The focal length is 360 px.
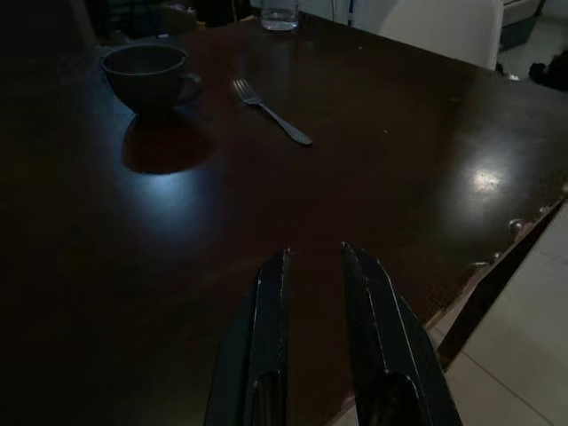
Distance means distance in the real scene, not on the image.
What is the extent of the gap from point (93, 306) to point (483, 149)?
41.7 centimetres

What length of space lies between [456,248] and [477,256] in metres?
0.016

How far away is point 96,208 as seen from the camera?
0.325m

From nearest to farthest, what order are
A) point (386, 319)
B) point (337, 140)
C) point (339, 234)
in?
point (386, 319) < point (339, 234) < point (337, 140)

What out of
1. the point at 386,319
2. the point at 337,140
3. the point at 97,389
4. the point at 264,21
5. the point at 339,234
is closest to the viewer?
the point at 386,319

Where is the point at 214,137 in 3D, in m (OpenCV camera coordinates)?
(-0.083, -0.089, 0.425)

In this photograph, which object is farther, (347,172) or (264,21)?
(264,21)

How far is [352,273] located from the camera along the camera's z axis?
0.094m

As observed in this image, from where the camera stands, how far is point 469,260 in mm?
285

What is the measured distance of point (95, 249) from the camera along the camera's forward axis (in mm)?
287

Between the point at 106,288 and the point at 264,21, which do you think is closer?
the point at 106,288

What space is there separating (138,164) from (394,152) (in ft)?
0.912

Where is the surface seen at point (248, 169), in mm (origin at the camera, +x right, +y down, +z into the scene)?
(-37, -44, 376)

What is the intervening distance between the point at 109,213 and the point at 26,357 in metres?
0.133

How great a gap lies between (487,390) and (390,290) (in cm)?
99.3

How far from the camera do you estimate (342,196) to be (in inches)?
13.60

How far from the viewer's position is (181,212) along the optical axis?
323 millimetres

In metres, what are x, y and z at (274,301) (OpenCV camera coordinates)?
(-0.002, 0.020, 0.081)

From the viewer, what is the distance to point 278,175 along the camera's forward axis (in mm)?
370

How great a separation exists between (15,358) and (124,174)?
19.5 cm

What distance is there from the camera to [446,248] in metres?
0.294

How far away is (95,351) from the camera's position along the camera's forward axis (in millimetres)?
222

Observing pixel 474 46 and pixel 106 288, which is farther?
pixel 474 46
